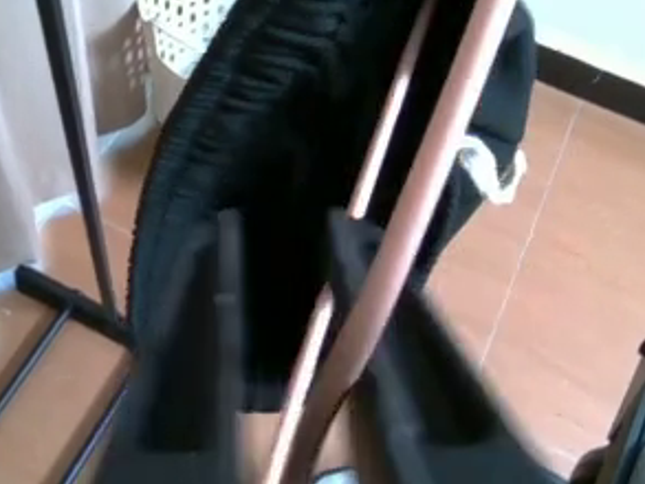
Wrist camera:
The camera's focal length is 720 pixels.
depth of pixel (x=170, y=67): 117 cm.
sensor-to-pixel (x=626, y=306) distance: 145 cm.
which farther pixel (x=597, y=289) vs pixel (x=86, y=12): Pixel (x=597, y=289).
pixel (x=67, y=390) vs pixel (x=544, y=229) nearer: Pixel (x=67, y=390).
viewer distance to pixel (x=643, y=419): 38 cm.
